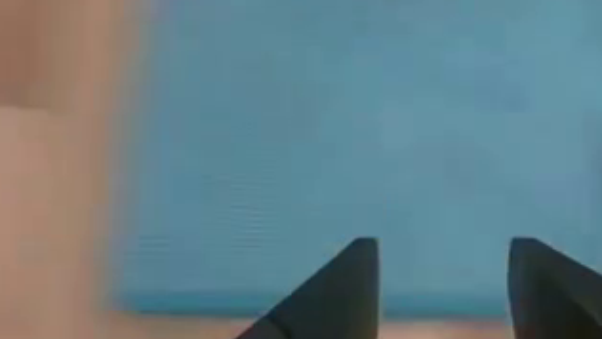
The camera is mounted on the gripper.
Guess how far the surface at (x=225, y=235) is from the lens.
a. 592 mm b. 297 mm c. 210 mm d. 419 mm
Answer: c
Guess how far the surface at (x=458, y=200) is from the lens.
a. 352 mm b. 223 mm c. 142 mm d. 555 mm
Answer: b
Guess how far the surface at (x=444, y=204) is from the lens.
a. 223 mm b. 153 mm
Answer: a
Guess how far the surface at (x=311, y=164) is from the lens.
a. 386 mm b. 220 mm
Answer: b
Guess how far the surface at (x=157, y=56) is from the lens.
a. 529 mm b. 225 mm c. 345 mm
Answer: b
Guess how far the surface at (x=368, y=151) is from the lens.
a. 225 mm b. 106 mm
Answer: a
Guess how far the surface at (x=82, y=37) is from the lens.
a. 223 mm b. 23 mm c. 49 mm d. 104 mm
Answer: a
